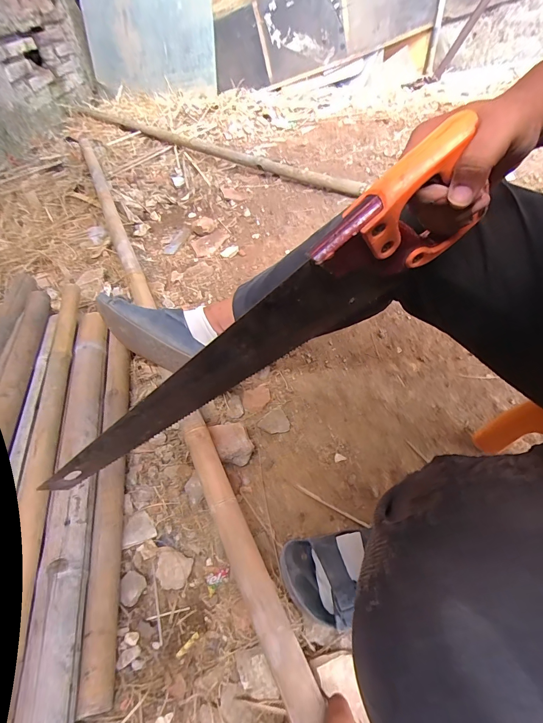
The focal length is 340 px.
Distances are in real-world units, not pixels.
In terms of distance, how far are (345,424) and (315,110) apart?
207.2 centimetres

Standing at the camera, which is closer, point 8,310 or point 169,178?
point 8,310

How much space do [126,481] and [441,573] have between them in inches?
22.86

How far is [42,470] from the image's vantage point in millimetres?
509

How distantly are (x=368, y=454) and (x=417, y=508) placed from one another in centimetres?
47.7

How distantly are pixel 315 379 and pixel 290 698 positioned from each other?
1.609 ft

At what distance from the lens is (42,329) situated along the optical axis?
730 mm

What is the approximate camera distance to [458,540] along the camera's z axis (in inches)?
5.29

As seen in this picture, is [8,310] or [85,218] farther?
[85,218]

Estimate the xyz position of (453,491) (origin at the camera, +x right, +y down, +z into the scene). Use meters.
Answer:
(0.088, 0.063, 0.163)

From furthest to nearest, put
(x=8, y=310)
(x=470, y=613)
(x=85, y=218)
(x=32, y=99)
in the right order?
1. (x=32, y=99)
2. (x=85, y=218)
3. (x=8, y=310)
4. (x=470, y=613)

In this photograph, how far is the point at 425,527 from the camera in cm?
14.5

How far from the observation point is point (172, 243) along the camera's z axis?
108.9 centimetres

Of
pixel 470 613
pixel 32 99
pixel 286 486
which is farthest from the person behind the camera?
pixel 32 99

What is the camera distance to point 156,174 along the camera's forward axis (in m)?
1.460

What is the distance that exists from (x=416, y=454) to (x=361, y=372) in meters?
0.200

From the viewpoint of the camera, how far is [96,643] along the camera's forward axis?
1.416 ft

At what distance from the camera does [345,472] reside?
59.8 cm

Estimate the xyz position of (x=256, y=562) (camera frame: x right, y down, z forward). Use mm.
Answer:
(-18, 253, 425)

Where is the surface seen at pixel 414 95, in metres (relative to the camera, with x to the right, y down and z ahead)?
(0.855, -1.598, 2.024)

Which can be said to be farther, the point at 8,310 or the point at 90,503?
the point at 8,310

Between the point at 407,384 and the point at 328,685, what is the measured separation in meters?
0.491

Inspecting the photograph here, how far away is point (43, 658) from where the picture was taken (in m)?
0.394
